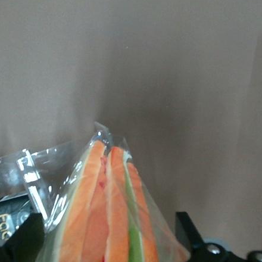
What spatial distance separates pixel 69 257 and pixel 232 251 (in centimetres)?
37.9

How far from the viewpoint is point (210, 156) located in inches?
14.79

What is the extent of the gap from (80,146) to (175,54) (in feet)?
0.65

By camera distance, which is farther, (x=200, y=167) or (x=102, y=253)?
(x=200, y=167)

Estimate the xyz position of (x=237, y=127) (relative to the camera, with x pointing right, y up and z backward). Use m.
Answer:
(0.174, 0.006, -0.380)

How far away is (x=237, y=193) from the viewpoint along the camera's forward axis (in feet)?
1.28

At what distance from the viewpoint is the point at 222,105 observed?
37.1 centimetres

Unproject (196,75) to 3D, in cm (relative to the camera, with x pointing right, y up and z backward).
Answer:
(10.0, 8.5, -35.8)

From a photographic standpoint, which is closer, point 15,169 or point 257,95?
point 15,169

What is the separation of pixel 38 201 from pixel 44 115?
140mm

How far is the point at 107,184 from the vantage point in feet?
0.54

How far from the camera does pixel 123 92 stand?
1.113ft

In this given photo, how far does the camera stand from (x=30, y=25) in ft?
1.01

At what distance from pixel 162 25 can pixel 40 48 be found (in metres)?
0.18

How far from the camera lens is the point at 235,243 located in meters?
0.40

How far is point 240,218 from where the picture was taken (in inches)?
15.67

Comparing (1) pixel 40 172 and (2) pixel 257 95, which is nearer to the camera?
(1) pixel 40 172
